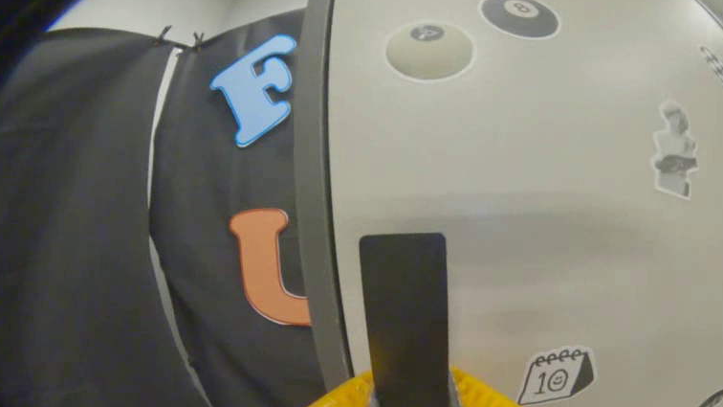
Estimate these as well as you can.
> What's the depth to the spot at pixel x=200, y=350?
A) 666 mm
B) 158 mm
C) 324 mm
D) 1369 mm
A)
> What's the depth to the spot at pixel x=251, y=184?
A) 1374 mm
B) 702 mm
B)
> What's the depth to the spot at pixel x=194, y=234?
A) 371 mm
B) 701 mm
B)
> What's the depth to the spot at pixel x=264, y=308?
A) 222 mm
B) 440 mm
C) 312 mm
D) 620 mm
D)
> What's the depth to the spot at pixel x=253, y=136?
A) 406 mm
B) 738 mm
B)
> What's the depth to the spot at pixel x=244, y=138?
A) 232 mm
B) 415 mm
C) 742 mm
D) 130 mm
C)
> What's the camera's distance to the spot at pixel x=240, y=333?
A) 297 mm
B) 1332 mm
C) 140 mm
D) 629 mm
D)
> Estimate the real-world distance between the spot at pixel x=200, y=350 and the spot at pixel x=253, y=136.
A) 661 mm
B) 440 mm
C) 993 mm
A)
